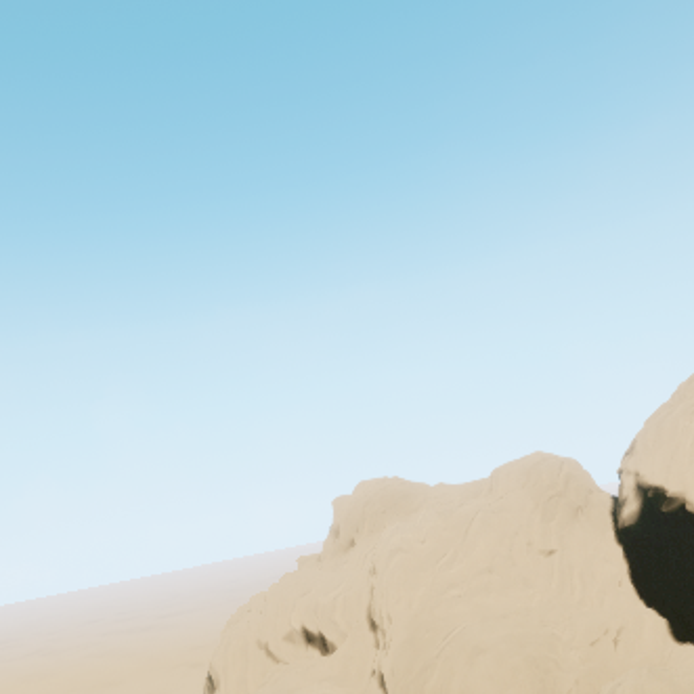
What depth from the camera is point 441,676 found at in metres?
48.8

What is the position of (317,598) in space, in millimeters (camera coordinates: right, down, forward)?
(-3164, 20883, 60014)

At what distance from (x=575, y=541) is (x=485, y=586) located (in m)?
8.41

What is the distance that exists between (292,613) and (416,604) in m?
11.4

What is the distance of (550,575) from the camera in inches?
2326

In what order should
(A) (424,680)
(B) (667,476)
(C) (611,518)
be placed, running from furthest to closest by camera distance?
(C) (611,518) → (B) (667,476) → (A) (424,680)

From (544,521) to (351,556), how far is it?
17647 mm

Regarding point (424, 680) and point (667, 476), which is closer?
point (424, 680)

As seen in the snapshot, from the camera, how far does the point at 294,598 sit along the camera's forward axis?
61169mm

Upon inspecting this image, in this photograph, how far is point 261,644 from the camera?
61.9 metres

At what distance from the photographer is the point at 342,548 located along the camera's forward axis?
73030mm

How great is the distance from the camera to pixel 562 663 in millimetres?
51988

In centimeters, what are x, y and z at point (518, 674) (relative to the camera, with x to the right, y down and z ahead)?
(1065, 2105, 4894)

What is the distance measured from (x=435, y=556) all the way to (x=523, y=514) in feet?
28.2

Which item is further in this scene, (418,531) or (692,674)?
(418,531)

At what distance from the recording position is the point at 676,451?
5463 centimetres

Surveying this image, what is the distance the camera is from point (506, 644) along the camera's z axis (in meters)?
50.6

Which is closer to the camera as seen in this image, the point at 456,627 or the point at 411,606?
the point at 456,627

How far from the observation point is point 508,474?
66.5 meters

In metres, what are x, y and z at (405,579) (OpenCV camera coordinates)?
(3.98, 17.97, 56.79)

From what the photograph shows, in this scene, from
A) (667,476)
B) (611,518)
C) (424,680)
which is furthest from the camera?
(611,518)

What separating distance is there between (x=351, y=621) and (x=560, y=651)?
16213mm

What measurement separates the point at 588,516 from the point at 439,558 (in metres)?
12.8
